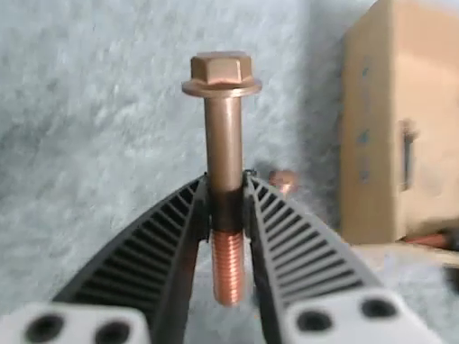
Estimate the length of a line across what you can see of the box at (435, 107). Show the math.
Physical size ~ 15.0 cm
Edge pixels: (434, 230), (437, 7)
Size in the image = sqrt((437 - 434)**2 + (230 - 7)**2) = 223 px
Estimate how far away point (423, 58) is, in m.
0.326
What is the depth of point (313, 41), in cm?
30.3
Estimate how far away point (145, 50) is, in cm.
25.5
